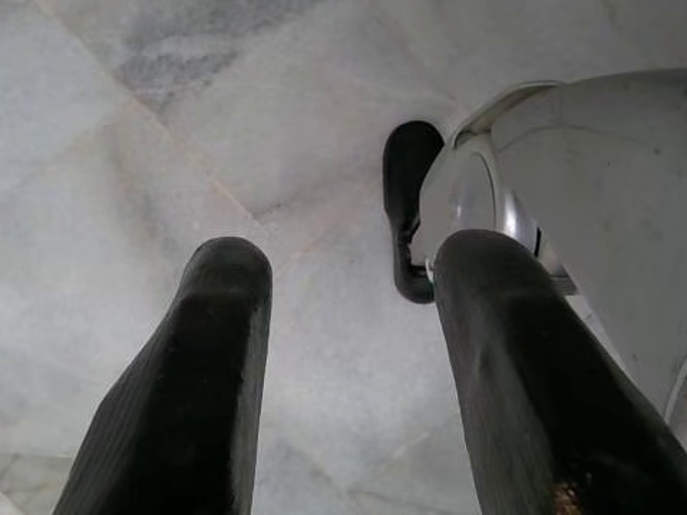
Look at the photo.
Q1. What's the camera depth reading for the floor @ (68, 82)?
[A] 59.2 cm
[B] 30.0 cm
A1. A

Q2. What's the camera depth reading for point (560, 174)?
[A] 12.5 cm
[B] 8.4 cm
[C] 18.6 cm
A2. C

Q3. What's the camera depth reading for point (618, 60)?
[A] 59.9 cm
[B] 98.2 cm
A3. A

